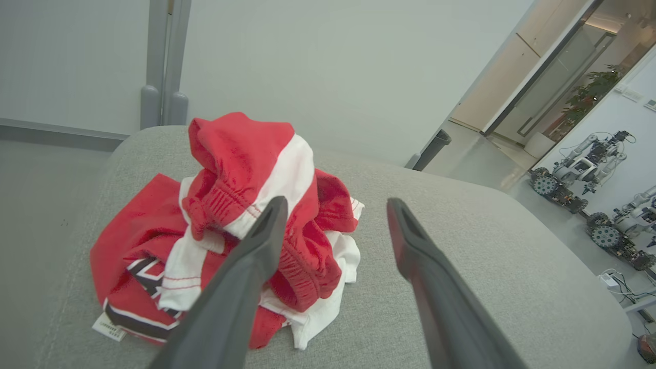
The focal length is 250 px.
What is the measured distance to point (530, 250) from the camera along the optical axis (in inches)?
21.52

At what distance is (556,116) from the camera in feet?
12.114

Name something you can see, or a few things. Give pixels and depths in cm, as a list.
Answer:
- clothing [241,204]: 13.7 cm

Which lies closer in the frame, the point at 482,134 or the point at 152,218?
the point at 152,218

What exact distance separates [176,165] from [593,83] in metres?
4.972

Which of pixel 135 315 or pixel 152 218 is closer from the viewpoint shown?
pixel 135 315

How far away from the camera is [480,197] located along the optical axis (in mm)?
651

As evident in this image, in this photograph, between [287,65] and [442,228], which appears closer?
[442,228]

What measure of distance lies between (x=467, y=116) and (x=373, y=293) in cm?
385.4

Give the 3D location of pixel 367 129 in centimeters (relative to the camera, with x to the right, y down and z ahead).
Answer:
(15.5, -20.5, 96.0)

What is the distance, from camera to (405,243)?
8.3 centimetres

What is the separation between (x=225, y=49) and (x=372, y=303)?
668 millimetres

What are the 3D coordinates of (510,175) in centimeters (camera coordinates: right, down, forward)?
(212.1, -9.6, 284.4)

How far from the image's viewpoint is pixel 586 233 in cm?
238.1

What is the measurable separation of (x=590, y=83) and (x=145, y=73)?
4.973 m

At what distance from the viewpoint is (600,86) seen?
3.141m

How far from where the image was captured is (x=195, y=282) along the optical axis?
0.148m

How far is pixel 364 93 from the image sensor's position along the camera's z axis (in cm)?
84.4
